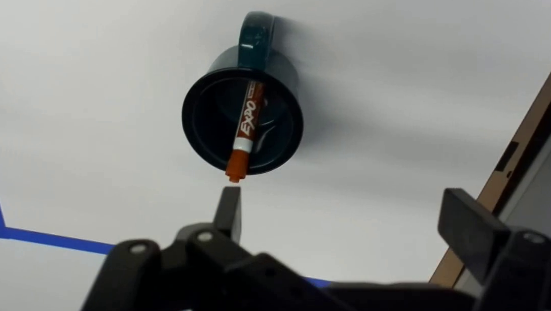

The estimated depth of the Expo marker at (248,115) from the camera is 13.3 inches.
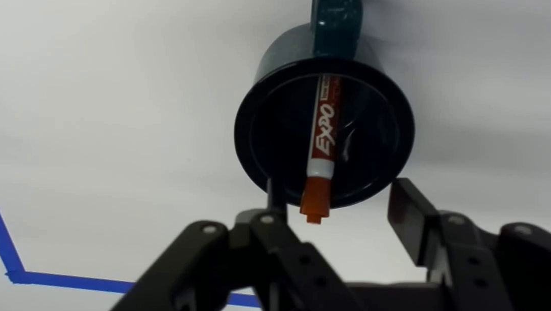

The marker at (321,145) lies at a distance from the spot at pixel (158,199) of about 8.3 inches.
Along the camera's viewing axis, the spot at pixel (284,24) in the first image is 14.2 inches out.
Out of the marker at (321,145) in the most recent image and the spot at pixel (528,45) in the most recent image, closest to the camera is the marker at (321,145) in the most recent image.
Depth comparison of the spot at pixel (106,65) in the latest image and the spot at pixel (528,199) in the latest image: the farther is the spot at pixel (528,199) in the latest image.
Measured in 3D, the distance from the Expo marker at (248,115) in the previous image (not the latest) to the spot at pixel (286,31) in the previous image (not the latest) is 3.7 inches.
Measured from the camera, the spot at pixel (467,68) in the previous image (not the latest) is 14.8 inches away.
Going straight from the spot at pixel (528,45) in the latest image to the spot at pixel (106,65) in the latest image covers 12.6 inches.
